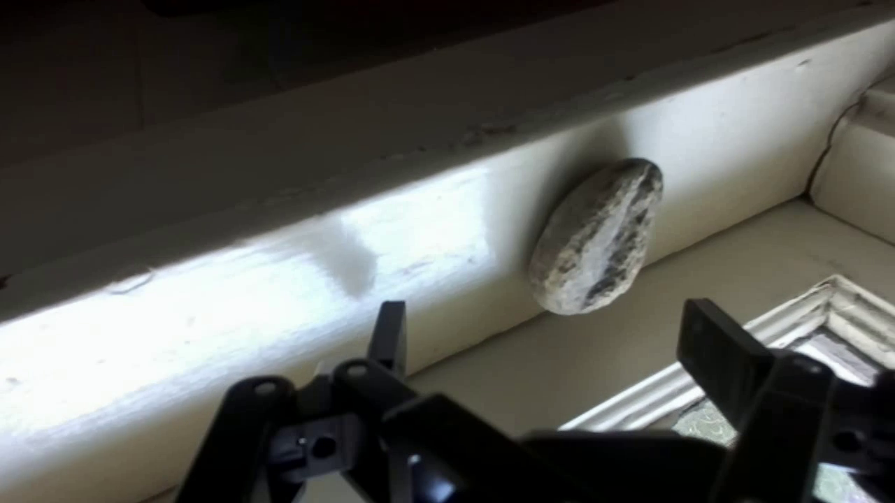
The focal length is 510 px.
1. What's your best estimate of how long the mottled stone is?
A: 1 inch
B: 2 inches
B
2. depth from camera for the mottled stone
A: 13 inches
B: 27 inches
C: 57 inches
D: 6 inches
D
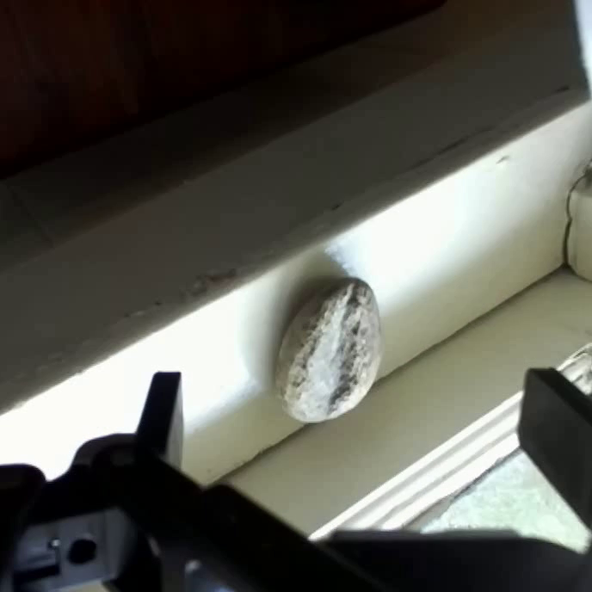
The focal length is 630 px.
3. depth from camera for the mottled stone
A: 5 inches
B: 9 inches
B
